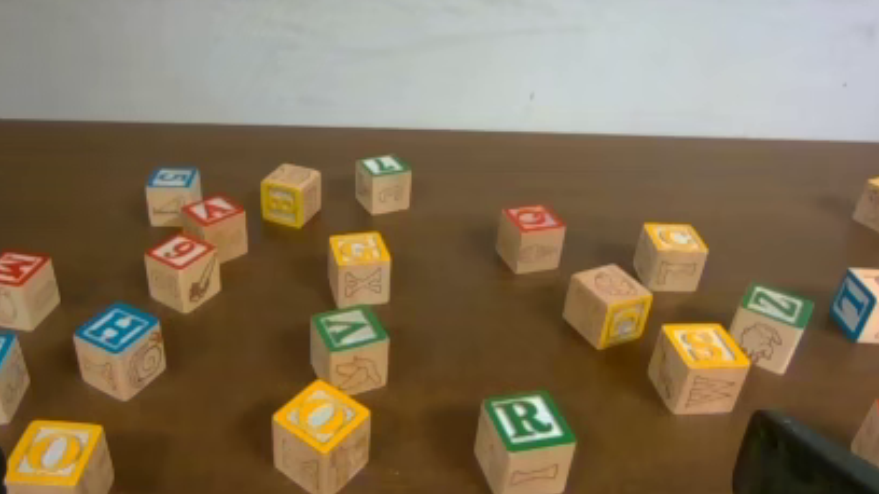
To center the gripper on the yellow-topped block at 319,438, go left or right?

left

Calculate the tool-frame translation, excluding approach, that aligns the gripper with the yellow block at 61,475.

10.8 cm to the left, 13.1 cm down

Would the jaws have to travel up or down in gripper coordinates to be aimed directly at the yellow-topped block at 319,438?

down

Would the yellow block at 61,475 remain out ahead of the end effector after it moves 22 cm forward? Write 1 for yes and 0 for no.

0

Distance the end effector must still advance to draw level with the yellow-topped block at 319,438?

14.3 cm

